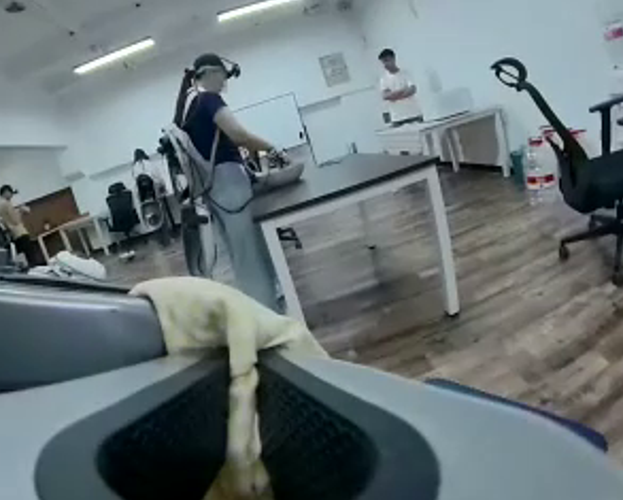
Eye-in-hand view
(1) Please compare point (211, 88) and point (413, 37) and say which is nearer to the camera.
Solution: Closer: point (211, 88)
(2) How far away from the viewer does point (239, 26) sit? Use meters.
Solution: 4.14 metres.
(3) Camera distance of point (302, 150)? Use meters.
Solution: Around 4.88 metres.
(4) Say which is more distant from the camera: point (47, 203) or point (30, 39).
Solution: Point (47, 203), I'd say.
